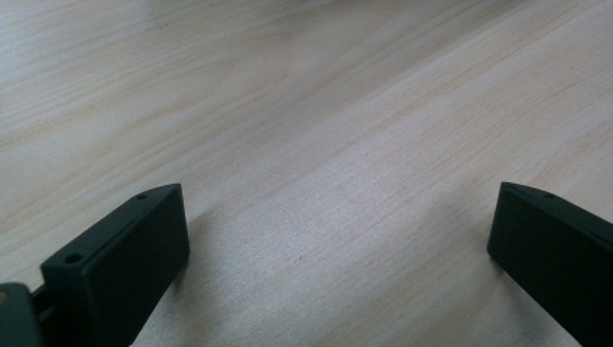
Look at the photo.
Check which of the surface at column 36, row 114 and the surface at column 140, row 307 is farther from the camera. Tell me briefly.
The surface at column 36, row 114 is further away.
Length of the straight line joining the surface at column 201, row 252 and the surface at column 352, row 195 in m? Roughly is fine. Tell me briefly.
Just about 0.06 m.
How far back from the lens is the surface at column 352, row 195 in m? Roughly is fine. Tell me briefly.
Around 0.13 m.
For the surface at column 469, row 20 and the surface at column 201, row 252, which is farther from the camera? Tell me briefly.
That would be the surface at column 469, row 20.
